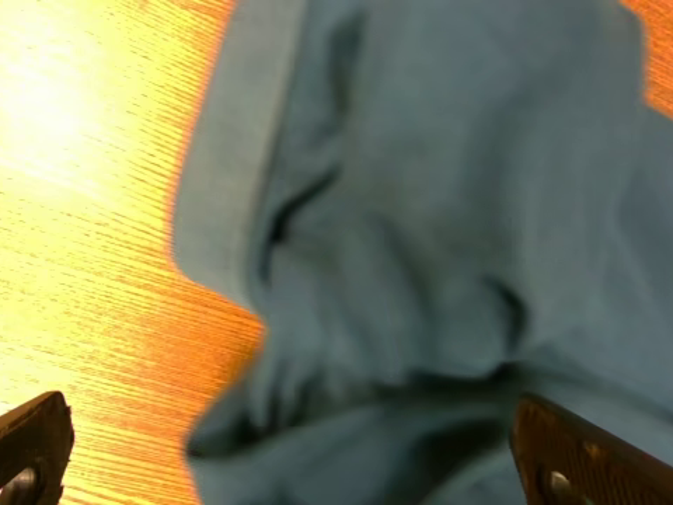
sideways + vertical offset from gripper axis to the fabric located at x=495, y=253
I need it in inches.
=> Right by 4 inches; down by 1 inch.
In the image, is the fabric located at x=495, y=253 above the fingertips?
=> Yep.
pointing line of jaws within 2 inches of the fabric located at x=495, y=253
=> Nope.
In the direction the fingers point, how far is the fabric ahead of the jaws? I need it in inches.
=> About 5 inches.
